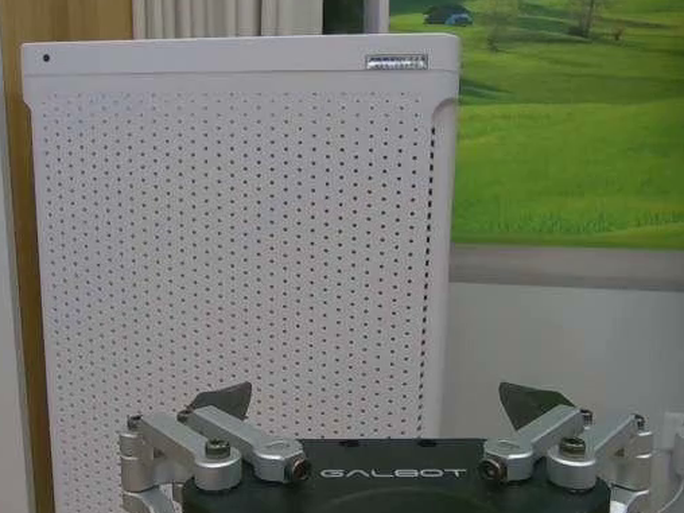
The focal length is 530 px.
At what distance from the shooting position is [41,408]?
2.653 ft

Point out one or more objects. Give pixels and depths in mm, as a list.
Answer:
- white air purifier [240,306]: 667 mm

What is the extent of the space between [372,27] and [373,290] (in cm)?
69.9

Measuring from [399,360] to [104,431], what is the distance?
0.43 metres

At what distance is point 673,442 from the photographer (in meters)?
1.08

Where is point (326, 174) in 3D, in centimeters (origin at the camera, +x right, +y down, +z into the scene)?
(-1.8, -9.7, 62.9)

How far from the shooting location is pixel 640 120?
1.03m

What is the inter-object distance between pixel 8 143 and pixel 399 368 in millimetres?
622

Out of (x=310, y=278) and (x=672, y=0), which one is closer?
(x=310, y=278)

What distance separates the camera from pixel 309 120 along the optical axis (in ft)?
2.06

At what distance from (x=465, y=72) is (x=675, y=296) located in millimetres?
627

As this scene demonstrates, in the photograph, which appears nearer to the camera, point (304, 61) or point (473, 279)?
point (304, 61)

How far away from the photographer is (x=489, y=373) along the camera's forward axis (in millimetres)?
1150

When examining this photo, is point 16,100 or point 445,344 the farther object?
point 16,100

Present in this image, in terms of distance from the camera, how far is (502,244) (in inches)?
43.70

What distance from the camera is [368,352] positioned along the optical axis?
0.64m

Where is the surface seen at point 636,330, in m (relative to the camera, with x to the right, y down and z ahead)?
(0.612, 0.154, 1.080)

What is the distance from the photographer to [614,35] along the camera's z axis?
1.02 meters
